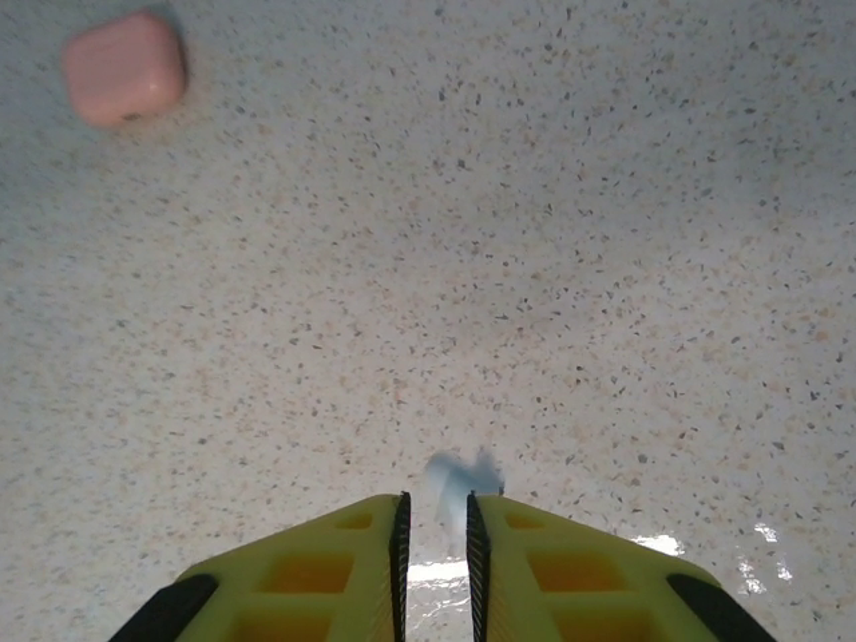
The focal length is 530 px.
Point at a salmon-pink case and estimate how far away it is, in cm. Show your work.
Position in the image: (123, 67)
Edge pixels: (68, 88), (183, 50)
Span in the image = √((183 - 68)² + (88 - 50)²) = 121 px
True span ≈ 5.8 cm
Distance from the camera = focal length · true span / span in the image = 530 · 5.8 / 121 = 25.4 cm
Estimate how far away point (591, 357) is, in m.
0.215
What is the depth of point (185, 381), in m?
0.258
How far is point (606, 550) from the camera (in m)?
0.068
